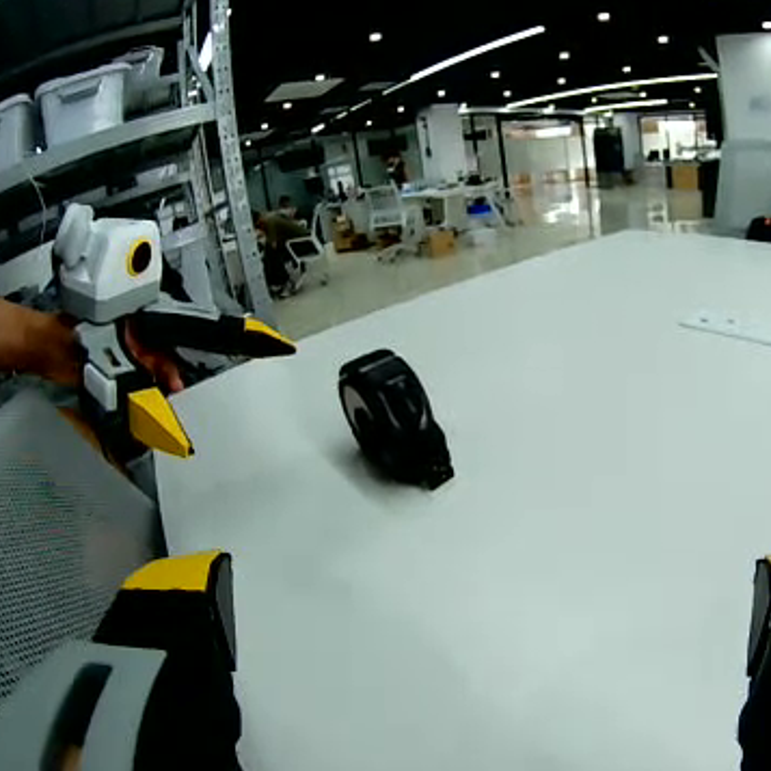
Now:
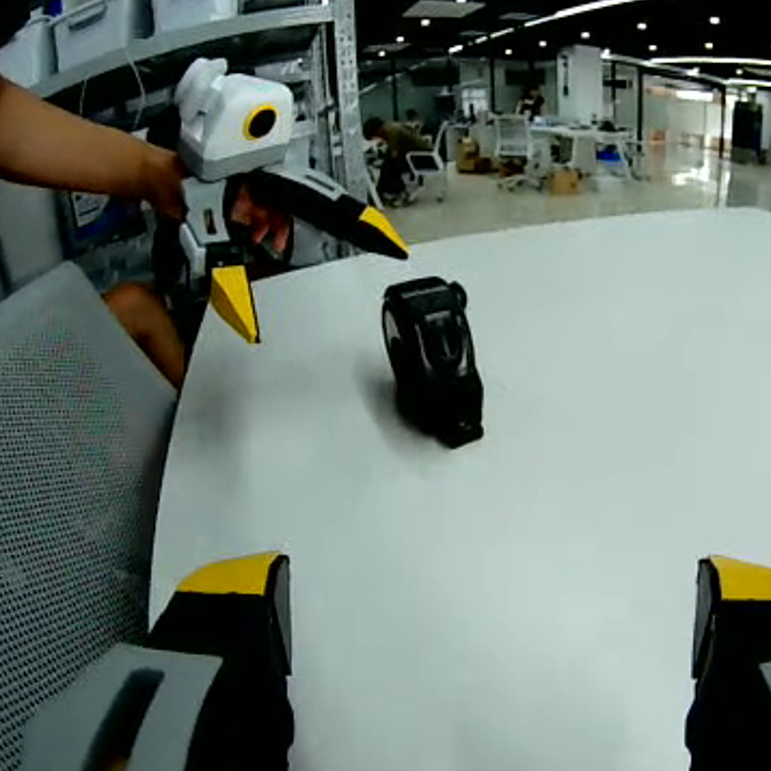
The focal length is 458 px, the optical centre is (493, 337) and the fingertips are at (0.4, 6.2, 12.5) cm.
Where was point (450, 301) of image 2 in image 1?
[400, 367]
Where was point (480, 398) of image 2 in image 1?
[444, 443]
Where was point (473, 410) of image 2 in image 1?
[441, 454]
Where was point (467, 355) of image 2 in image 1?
[426, 409]
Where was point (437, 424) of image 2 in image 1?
[413, 472]
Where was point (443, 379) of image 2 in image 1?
[411, 433]
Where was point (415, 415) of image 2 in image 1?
[392, 470]
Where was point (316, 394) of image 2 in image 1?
[289, 472]
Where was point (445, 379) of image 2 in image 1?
[413, 433]
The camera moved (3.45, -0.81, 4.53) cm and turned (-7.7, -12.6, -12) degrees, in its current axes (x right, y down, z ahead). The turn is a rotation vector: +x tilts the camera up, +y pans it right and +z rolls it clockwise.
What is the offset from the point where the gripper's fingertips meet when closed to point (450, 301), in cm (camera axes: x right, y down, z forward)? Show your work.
Same point in image 1: (400, 367)
Lens distortion: small
Without the rotation = (400, 367) rotated by (7.7, 12.6, 12) degrees = (504, 296)
Disparity in x = 504 - 450 = 54 px
Pixels from centre = 504 - 493 = 11 px
Depth = (focal length × move right - pixels from centre × move ahead) / disparity = (458 × 3.45 - 11 × 4.53) / 54 = (1580.1 - 49.83) / 54 = 1530.27 / 54 = 28.3 cm
Right of the camera = (x - centre x) × depth / focal length = (450 - 493) × 28.3 / 458 = -2.7 cm
Down from the camera = (y - centre y) × depth / focal length = (301 - 337) × 28.3 / 458 = -2.2 cm
From the fingertips = (right, down, depth) - fingertips = (-2.7, -2.2, 28.3) - (0.4, 6.2, 12.5) = (-3.1, -8.4, 15.8) cm
Between the fingers? no
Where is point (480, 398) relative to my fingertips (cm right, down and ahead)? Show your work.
Same point in image 1: (444, 443)
Lens distortion: small
Without the rotation = (444, 443) rotated by (7.7, 12.6, 12) degrees = (530, 378)
Disparity in x = 530 - 480 = 50 px
Pixels from centre = 530 - 493 = 37 px
Depth = (focal length × move right - pixels from centre × move ahead) / disparity = (458 × 3.45 - 37 × 4.53) / 50 = (1580.1 - 167.61) / 50 = 1412.49 / 50 = 28.2 cm
Right of the camera = (x - centre x) × depth / focal length = (480 - 493) × 28.2 / 458 = -0.8 cm
Down from the camera = (y - centre y) × depth / focal length = (398 - 337) × 28.2 / 458 = 3.8 cm
From the fingertips = (right, down, depth) - fingertips = (-0.8, 3.8, 28.2) - (0.4, 6.2, 12.5) = (-1.2, -2.4, 15.7) cm
Between the fingers? no
